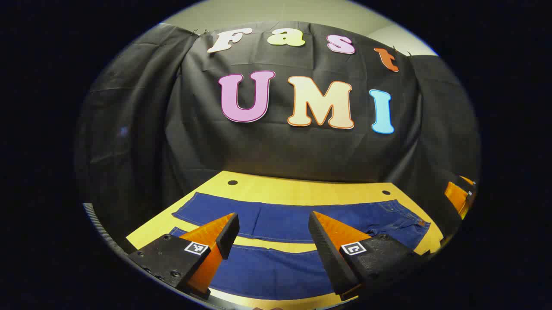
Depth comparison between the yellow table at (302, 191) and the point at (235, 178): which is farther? It would be the point at (235, 178).
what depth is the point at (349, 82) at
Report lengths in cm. Depth: 57.8 cm.
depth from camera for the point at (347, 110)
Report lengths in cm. It's 61.8 cm away.
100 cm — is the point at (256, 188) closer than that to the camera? yes
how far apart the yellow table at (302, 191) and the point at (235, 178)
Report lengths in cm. About 37.0 cm, straight-line.
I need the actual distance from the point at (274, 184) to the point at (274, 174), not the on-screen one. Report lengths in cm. They're about 8.7 cm apart.
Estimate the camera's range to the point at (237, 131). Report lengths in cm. Maybe 70.8 cm.
